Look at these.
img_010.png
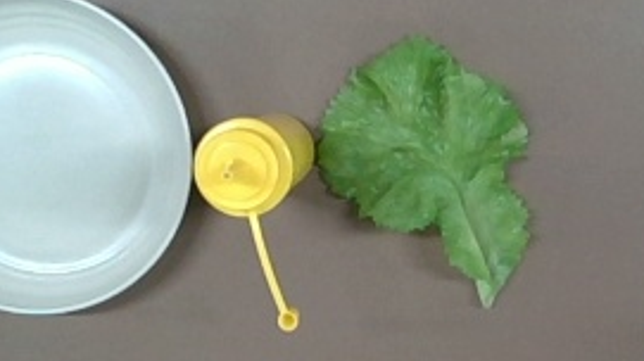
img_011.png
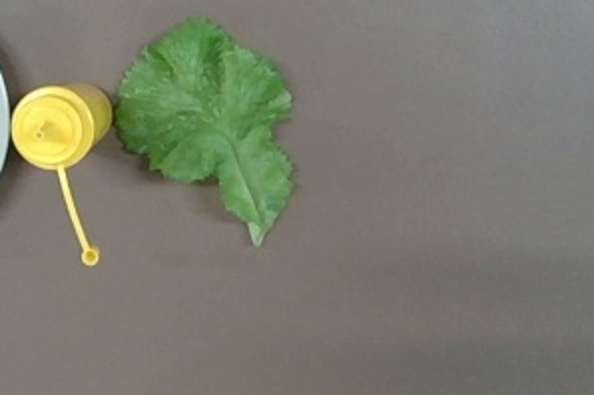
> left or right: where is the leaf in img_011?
Left.
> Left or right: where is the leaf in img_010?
Right.
